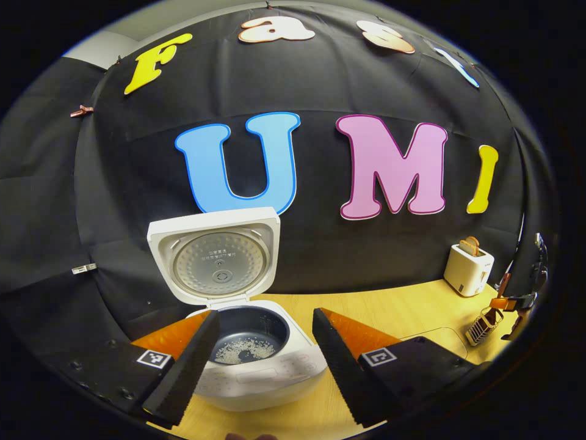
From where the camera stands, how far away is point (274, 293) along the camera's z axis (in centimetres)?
66.3

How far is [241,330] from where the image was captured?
0.408 m

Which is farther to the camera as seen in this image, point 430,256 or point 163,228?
point 430,256

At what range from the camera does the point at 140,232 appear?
0.540 m

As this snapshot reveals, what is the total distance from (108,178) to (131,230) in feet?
0.810

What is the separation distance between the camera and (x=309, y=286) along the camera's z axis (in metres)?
0.615

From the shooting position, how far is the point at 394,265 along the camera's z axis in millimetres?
581

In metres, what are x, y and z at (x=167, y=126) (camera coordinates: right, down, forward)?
(-0.344, -0.313, 0.414)

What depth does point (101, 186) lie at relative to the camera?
1.454 ft

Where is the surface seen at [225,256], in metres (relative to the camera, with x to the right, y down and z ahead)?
(-0.130, 0.081, 0.357)

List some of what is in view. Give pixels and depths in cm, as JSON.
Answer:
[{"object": "open white rice cooker", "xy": [246, 342], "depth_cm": 38.3}]

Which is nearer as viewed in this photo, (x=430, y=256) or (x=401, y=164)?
(x=401, y=164)

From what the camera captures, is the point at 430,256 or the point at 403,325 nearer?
the point at 403,325

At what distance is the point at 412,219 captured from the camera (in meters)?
0.502

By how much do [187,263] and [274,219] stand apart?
19.1 centimetres

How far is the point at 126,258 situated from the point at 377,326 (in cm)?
90.1

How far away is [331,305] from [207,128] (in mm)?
721

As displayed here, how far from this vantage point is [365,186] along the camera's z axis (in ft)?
1.525
